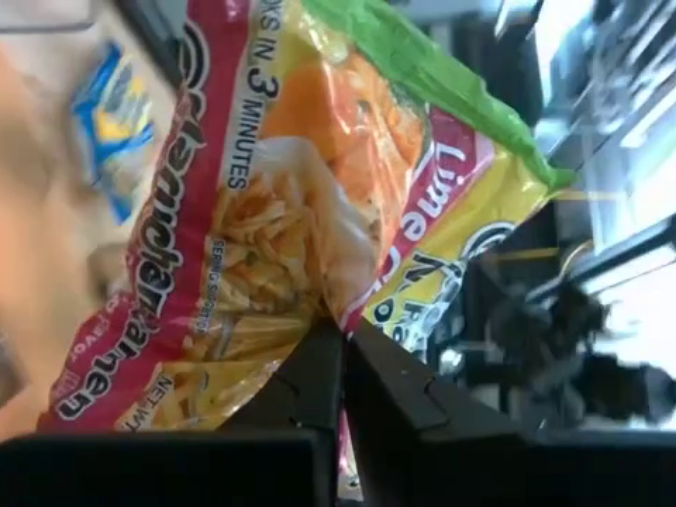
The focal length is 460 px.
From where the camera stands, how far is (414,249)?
0.422 ft

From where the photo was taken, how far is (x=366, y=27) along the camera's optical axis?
10.7cm

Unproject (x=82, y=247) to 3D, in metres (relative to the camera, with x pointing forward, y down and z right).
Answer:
(0.409, -0.006, -0.240)

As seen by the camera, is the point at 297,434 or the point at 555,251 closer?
the point at 297,434

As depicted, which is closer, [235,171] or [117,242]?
[235,171]

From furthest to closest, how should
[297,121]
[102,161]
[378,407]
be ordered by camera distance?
[102,161]
[297,121]
[378,407]

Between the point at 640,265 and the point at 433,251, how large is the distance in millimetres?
2620

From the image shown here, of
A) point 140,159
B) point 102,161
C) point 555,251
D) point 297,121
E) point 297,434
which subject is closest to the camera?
point 297,434

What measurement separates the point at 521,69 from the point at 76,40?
15.111ft

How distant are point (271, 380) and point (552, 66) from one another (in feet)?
15.694

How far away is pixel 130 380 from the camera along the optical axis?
0.113 meters

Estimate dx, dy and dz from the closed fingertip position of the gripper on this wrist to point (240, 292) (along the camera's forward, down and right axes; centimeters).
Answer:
(-0.3, -1.1, -2.5)

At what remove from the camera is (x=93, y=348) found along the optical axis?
0.376 ft

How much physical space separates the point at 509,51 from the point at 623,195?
165.4 centimetres

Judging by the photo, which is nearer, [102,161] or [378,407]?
[378,407]

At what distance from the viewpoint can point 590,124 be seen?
157.94 inches

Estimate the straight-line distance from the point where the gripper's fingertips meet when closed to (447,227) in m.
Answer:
0.044

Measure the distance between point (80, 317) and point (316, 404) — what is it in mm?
417

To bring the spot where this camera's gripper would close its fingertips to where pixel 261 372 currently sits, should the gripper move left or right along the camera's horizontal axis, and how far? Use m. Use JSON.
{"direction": "left", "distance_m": 0.020}

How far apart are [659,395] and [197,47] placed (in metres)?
0.557

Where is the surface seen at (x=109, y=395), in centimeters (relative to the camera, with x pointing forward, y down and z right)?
(11.4, 3.7, -6.0)

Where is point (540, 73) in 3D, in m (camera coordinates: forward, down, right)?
(4.247, -1.617, 1.808)

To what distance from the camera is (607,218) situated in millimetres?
3899

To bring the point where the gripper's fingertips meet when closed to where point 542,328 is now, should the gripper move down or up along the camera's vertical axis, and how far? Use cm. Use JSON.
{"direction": "down", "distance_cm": 6.2}

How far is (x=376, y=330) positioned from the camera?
3.79 inches

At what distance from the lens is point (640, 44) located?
3.364 metres

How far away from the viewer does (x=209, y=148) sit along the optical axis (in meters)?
0.099
